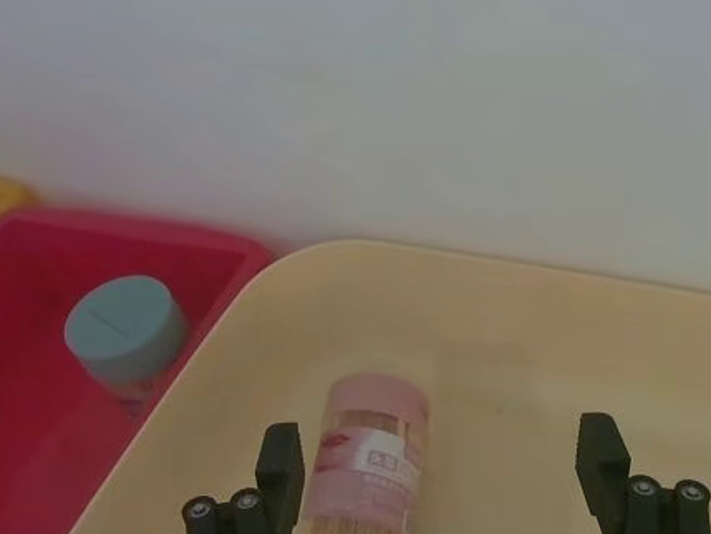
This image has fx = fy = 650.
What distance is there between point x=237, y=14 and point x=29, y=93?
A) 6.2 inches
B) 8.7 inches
A
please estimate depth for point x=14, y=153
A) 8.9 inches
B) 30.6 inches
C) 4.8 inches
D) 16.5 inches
D
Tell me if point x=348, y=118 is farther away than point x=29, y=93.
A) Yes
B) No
B
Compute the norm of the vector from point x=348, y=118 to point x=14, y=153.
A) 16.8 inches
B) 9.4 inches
B
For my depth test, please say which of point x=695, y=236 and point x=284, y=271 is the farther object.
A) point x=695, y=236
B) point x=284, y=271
B
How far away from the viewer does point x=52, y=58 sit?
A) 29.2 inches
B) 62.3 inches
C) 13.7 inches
C
